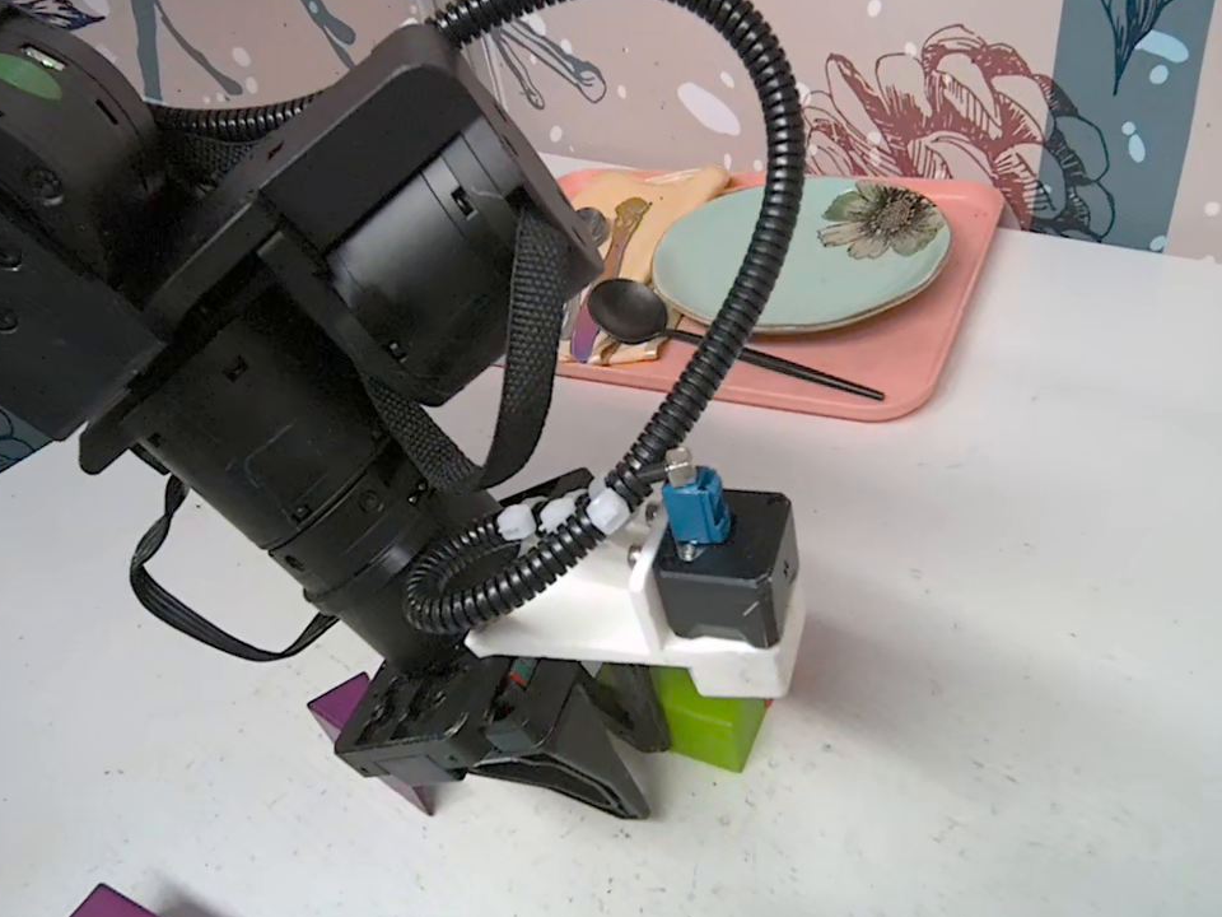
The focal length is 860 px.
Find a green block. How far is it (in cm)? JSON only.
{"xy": [712, 726], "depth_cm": 32.0}
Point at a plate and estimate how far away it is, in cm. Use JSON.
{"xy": [872, 237], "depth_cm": 59.0}
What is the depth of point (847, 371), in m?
0.500
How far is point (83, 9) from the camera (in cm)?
60.6
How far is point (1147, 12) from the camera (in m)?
0.509
